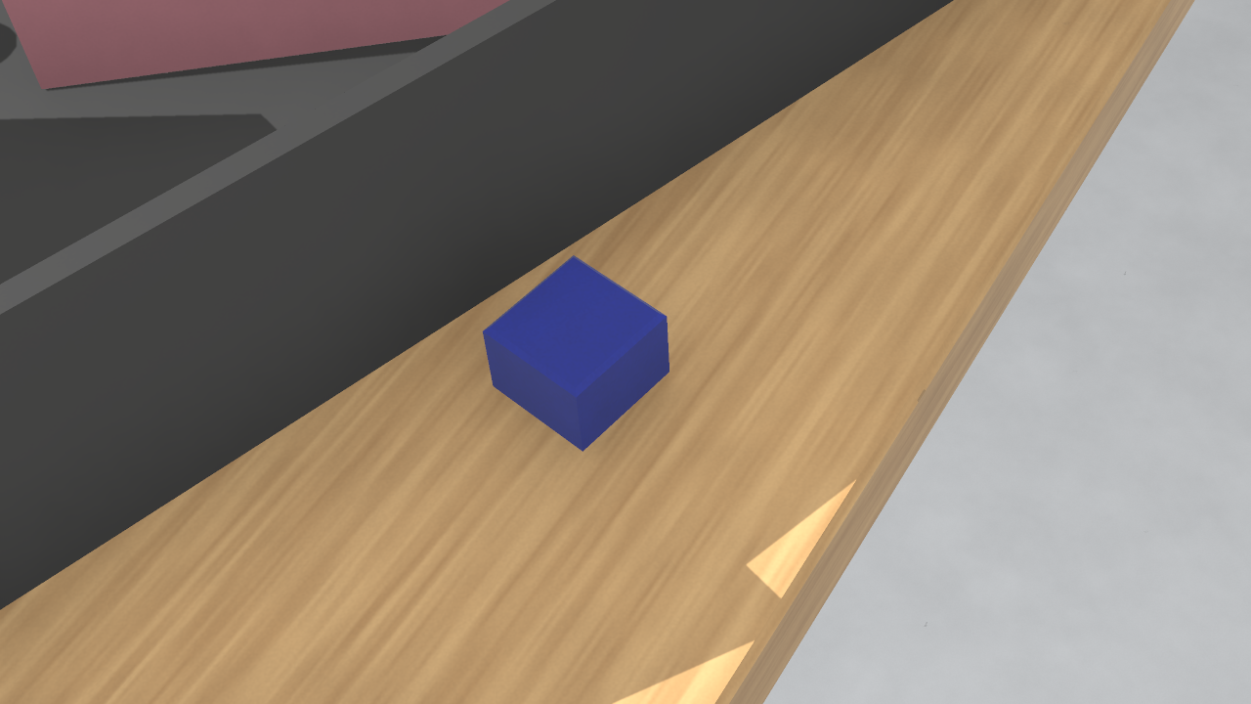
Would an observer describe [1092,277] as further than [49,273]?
Yes

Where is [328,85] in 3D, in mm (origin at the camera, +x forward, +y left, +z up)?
(438, 81, 73)

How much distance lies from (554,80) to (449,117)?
0.095 ft

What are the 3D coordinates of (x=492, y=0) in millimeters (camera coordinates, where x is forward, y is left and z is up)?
(440, 37, 96)

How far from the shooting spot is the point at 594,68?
365 millimetres

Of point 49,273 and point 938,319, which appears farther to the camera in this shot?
point 938,319

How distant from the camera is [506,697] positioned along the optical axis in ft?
1.064

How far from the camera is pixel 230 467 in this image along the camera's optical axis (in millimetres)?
363

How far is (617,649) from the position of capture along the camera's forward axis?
1.081 feet

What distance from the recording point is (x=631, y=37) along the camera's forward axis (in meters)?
0.367

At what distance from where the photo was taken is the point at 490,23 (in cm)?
33.9

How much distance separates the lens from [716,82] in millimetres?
400

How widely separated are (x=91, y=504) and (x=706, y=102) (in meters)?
0.175

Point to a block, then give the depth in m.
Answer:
(578, 351), 0.350 m

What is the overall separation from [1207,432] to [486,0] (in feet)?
2.610

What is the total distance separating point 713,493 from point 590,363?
0.040 m

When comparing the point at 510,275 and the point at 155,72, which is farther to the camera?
the point at 155,72

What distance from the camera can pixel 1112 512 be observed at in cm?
105.4
